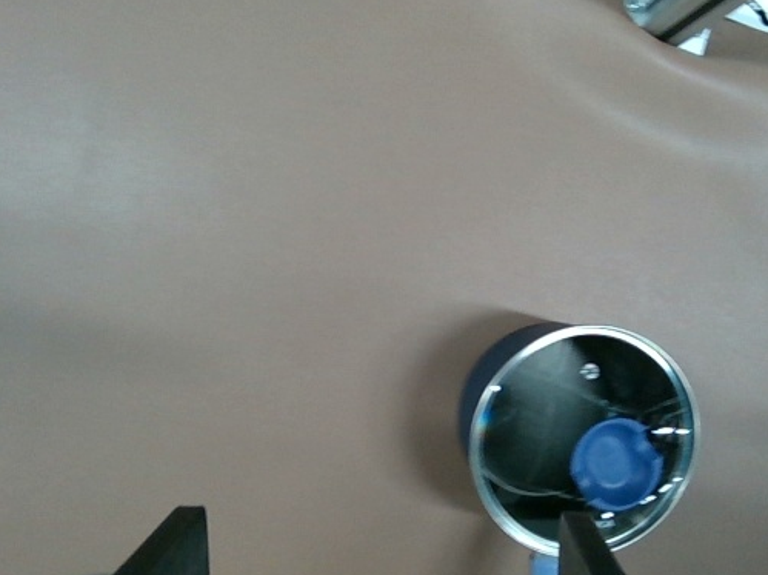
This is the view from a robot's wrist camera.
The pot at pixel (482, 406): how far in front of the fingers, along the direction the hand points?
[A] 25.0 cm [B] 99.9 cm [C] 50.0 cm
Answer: A
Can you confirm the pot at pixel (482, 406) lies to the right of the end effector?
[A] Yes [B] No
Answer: A
